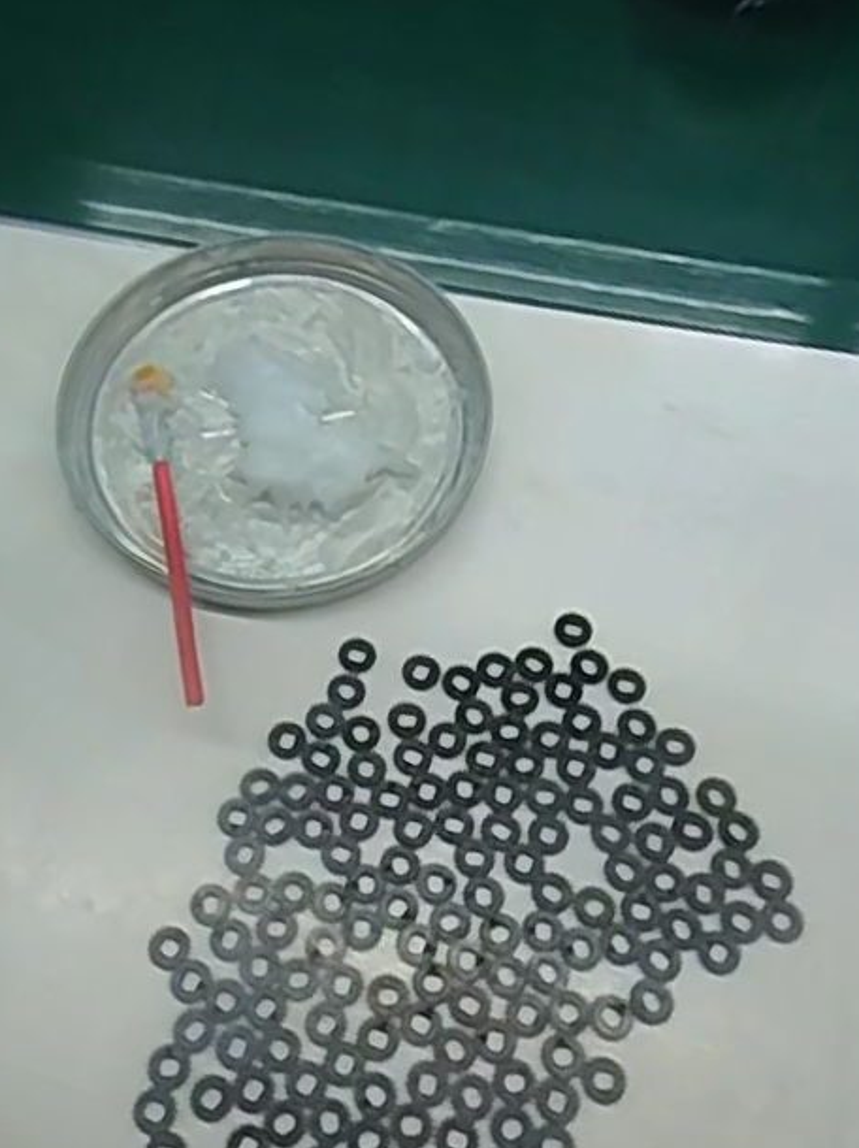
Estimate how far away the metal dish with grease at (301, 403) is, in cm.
34.5
